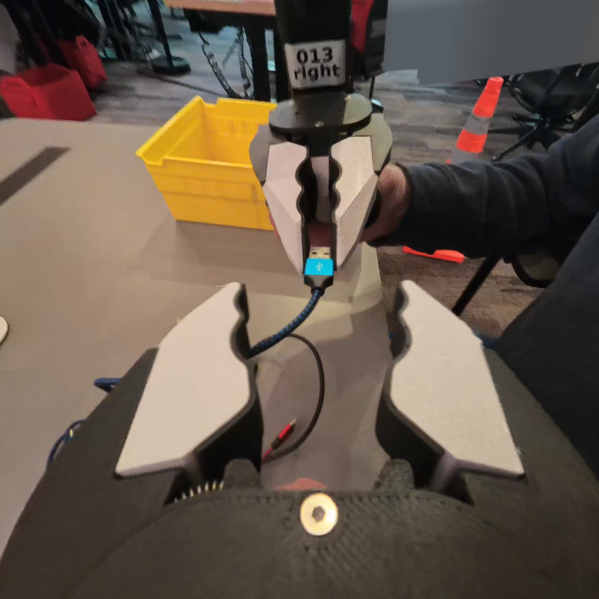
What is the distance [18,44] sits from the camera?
2698mm

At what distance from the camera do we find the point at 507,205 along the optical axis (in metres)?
0.298

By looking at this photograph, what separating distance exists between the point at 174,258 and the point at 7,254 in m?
0.213

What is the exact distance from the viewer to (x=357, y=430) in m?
0.269

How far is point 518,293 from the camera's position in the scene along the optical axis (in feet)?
4.331

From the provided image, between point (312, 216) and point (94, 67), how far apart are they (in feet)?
12.138

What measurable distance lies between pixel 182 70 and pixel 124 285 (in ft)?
12.250

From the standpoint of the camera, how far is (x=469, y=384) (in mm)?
73

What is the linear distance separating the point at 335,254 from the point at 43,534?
5.00 inches

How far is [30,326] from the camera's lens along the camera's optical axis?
34.8 cm

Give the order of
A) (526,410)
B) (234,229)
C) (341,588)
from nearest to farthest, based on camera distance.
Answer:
(341,588), (526,410), (234,229)

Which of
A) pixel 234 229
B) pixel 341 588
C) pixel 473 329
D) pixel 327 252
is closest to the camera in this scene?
pixel 341 588

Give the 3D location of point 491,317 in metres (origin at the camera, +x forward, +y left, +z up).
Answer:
(1.217, -0.826, -0.080)

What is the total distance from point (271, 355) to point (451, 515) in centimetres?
28.1

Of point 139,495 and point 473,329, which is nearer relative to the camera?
point 139,495

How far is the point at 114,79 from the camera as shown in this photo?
10.015 feet

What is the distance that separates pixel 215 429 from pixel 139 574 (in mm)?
26

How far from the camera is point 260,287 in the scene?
38.3 cm

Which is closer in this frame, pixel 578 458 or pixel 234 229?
pixel 578 458

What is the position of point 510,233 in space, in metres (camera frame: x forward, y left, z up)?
(0.311, -0.232, 0.072)

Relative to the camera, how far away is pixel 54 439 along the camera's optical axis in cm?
27.1

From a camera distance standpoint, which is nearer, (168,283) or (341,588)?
(341,588)

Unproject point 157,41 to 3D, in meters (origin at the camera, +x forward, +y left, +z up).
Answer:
(3.893, 1.712, 3.158)
